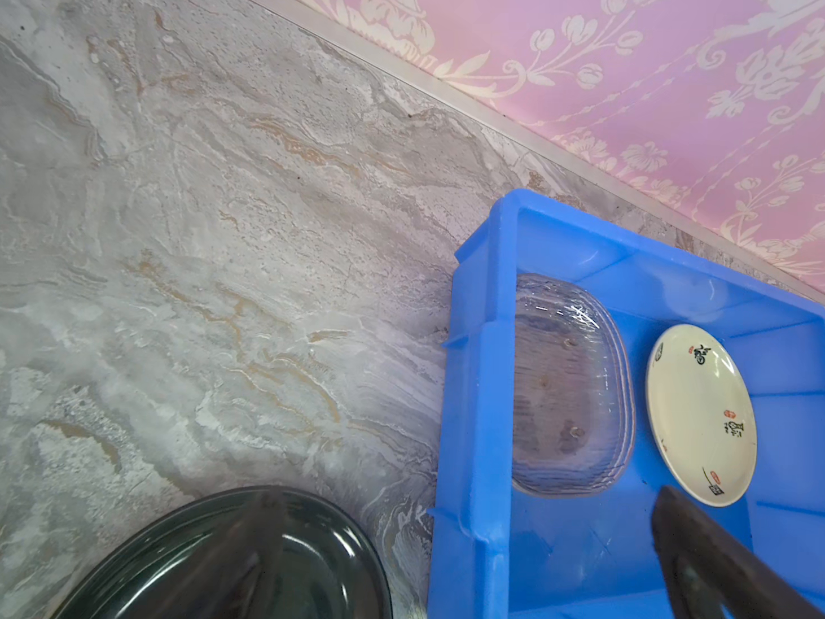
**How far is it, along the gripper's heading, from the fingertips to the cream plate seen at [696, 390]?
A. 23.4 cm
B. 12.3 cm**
A. 23.4 cm

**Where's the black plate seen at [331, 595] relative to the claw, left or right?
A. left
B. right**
A. left

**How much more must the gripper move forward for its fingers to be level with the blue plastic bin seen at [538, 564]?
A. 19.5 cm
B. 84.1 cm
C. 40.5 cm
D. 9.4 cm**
D. 9.4 cm

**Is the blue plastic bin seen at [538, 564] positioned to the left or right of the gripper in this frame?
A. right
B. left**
A. right

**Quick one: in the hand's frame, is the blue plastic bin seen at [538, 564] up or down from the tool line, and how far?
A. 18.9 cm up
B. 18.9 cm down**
B. 18.9 cm down

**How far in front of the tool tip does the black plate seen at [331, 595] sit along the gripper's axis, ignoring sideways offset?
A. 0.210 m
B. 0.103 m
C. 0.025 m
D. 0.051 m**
D. 0.051 m

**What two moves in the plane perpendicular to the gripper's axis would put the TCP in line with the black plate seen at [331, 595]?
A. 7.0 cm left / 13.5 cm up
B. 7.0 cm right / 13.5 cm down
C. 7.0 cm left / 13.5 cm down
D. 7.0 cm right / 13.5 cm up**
C. 7.0 cm left / 13.5 cm down

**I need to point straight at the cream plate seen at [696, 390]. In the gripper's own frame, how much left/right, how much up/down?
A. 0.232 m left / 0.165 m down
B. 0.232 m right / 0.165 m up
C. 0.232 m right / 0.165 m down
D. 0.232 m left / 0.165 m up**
C. 0.232 m right / 0.165 m down

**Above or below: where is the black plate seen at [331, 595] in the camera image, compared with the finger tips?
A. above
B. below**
B. below

